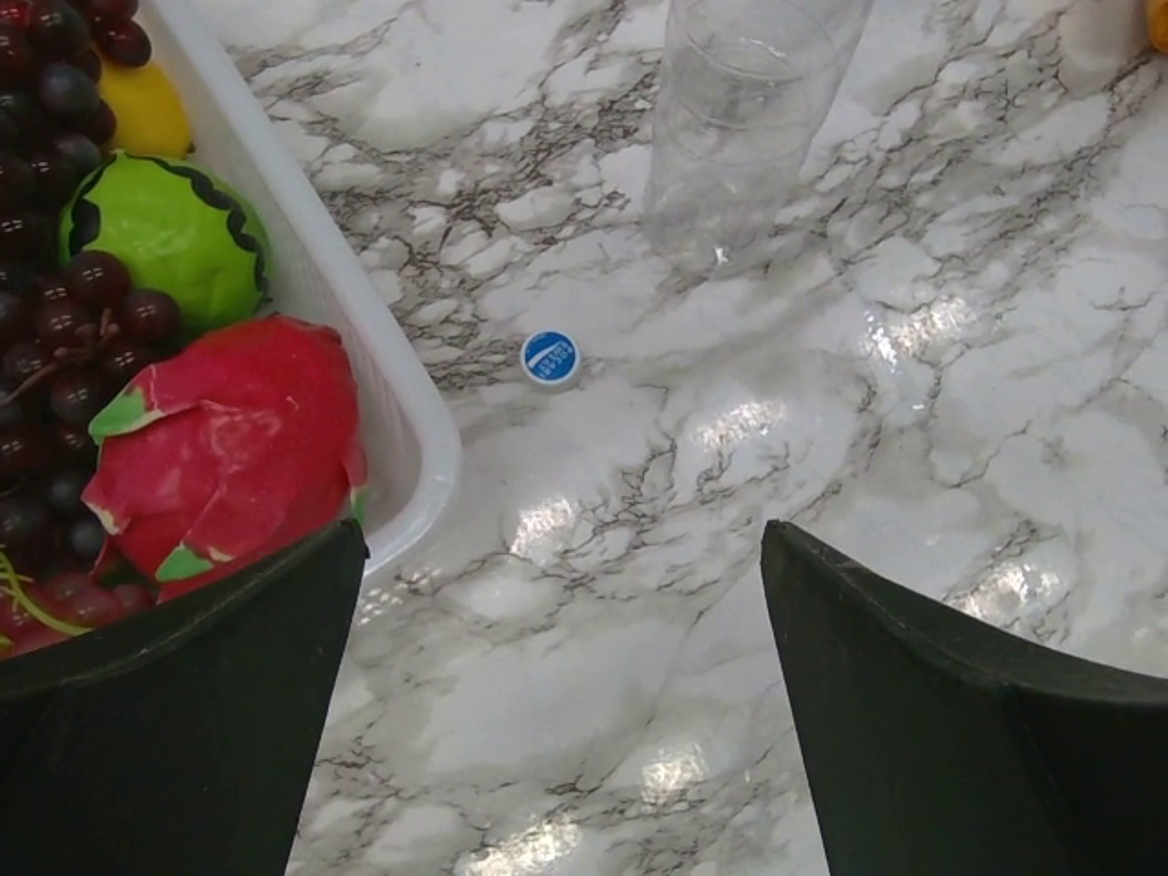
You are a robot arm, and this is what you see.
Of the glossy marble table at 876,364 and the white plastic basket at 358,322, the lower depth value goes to the white plastic basket.
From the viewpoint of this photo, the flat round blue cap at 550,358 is 34 centimetres away.
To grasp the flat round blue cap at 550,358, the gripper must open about 3 centimetres.
